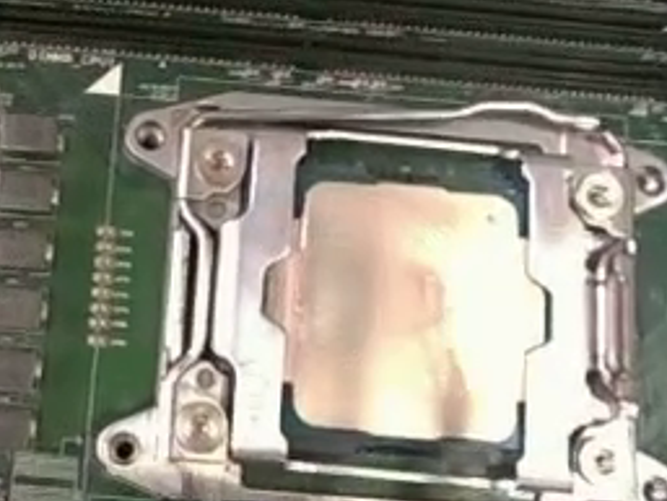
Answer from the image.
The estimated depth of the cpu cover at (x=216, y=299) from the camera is eighteen centimetres.
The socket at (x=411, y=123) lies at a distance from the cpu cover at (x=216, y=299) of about five centimetres.
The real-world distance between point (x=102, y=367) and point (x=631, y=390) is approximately nine centimetres.
